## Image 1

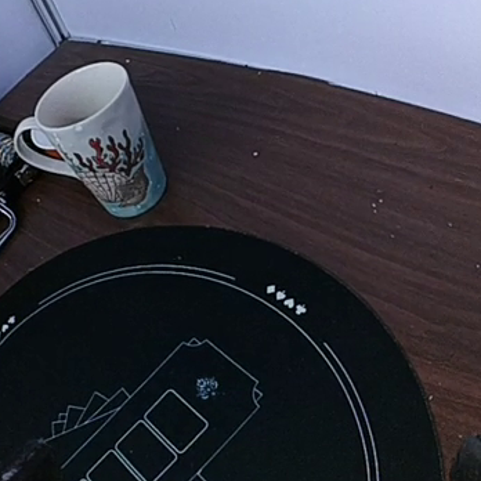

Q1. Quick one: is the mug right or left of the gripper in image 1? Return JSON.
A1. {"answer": "left"}

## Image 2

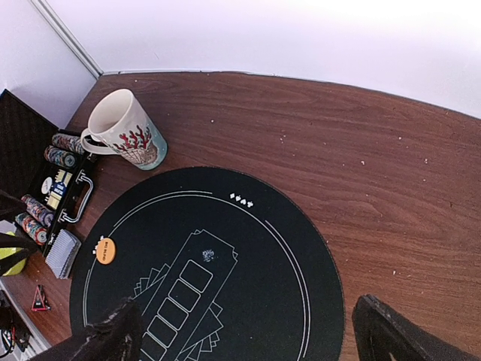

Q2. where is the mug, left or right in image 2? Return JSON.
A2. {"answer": "left"}

